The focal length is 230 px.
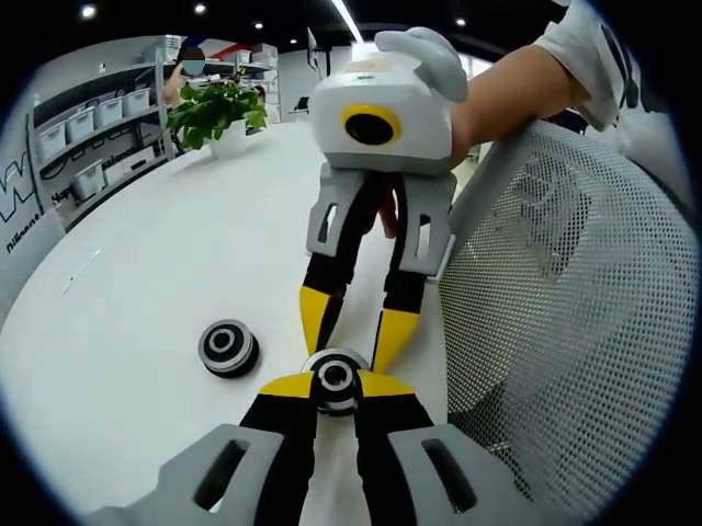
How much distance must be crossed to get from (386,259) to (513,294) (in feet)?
0.42

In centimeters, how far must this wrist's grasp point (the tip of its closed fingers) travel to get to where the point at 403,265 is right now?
6.6

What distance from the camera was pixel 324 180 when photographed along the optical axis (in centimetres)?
14.7

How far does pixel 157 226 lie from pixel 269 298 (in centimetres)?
30.9

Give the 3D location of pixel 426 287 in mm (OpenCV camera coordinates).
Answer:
(73, 19, 202)

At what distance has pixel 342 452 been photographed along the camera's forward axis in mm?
101

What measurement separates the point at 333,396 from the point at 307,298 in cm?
6.1

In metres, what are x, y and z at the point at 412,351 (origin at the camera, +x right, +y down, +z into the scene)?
(0.048, 0.061, 0.154)

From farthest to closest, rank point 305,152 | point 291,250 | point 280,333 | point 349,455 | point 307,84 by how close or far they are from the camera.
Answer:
1. point 307,84
2. point 305,152
3. point 291,250
4. point 280,333
5. point 349,455

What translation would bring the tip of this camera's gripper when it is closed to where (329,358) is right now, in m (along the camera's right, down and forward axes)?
(-0.013, -0.003, 0.016)

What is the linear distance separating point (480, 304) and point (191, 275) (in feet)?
0.96

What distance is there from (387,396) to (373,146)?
0.385 ft

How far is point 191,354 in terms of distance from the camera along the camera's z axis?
143mm

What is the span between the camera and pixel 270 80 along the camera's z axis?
3040 mm

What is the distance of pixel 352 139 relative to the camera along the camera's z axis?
10.5cm

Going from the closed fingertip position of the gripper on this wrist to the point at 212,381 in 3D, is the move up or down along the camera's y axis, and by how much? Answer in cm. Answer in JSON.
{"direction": "down", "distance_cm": 2.3}

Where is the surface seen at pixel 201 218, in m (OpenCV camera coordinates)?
(-0.229, -0.076, 0.312)

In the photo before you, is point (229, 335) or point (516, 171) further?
point (516, 171)

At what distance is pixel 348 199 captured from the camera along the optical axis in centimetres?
14.1

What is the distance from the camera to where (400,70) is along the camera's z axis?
0.07 m

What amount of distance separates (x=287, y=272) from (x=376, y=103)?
170mm

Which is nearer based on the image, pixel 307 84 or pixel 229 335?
pixel 229 335

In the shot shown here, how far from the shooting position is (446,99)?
0.09 meters

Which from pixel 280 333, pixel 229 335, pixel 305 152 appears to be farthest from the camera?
pixel 305 152

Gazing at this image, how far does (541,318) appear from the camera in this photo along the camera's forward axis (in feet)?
0.39

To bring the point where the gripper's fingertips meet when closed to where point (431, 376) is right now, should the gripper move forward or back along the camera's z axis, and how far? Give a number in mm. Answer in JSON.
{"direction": "forward", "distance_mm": 22}
